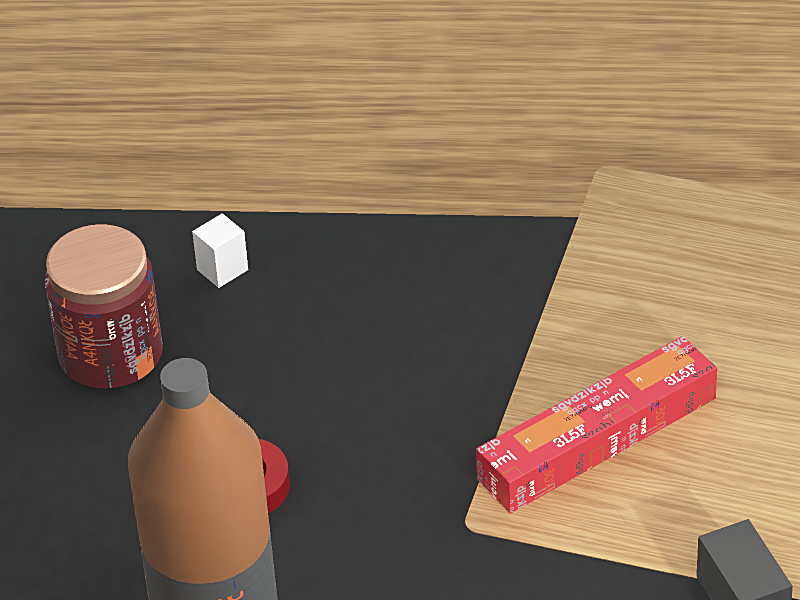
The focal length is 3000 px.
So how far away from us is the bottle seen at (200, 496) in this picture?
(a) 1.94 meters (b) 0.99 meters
a
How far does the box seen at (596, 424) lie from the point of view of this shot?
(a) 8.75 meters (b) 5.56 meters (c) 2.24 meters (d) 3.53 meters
c
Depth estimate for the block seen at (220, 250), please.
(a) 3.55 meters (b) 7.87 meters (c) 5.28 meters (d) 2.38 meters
d
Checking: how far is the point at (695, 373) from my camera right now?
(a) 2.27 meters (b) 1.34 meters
a
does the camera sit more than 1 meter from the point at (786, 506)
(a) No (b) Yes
b
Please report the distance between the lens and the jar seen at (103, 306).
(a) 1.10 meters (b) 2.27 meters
b
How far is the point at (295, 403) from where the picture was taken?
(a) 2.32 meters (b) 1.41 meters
a
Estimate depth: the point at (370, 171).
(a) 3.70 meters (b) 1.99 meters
a
